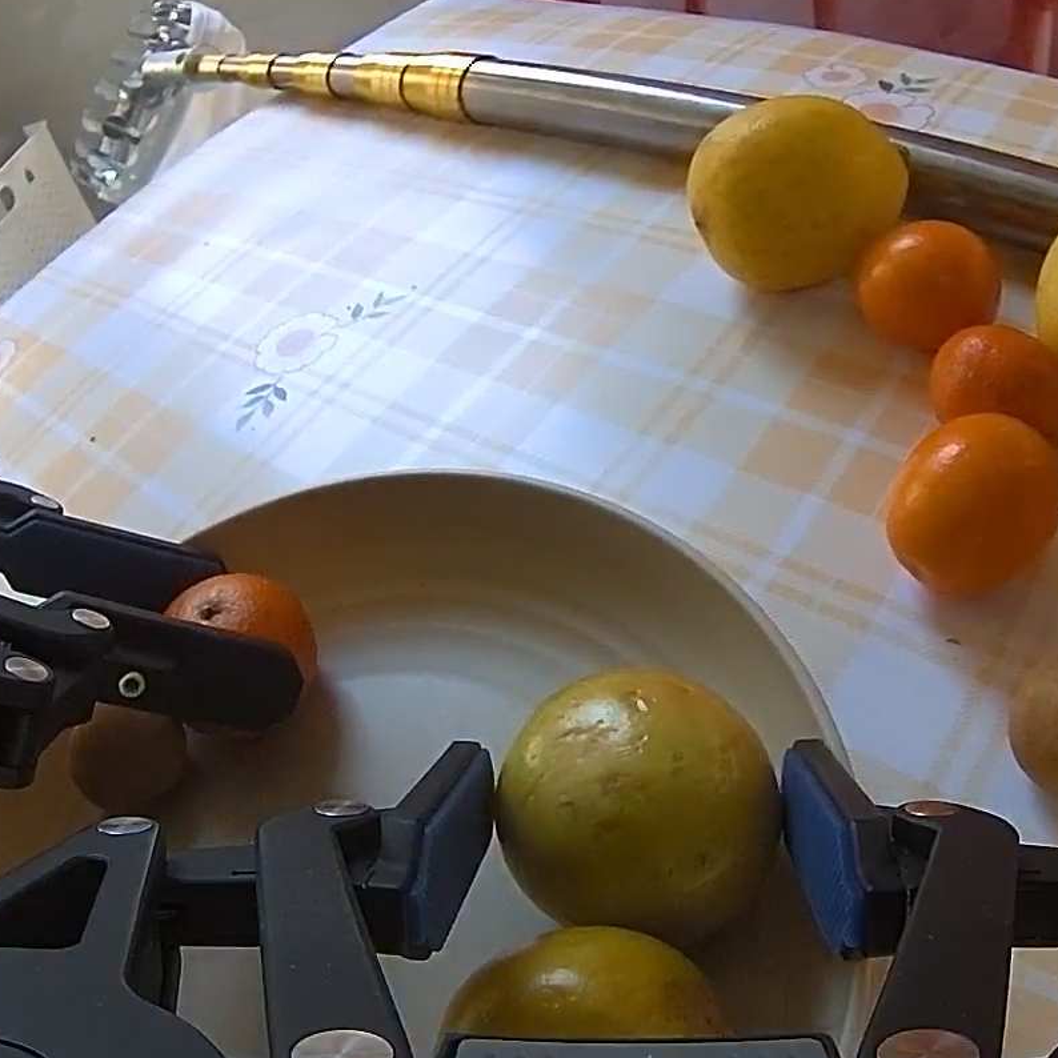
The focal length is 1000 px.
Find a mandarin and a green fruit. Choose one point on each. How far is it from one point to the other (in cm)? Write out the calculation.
Mandarin: at (976, 497), depth ≈ 19.1 cm
Green fruit: at (634, 786), depth ≈ 12.5 cm
Difference in the image plane ≈ 7.8 cm
Depth difference = 19.1 − 12.5 = 6.6 cm
Straight-line distance = √(difference in the image plane² + depth difference²) = √(7.8² + 6.6²) = 10.2 cm
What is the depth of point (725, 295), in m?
0.29
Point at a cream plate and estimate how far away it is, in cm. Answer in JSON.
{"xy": [457, 594], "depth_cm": 21.9}
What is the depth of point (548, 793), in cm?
12.8
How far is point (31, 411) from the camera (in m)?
0.32
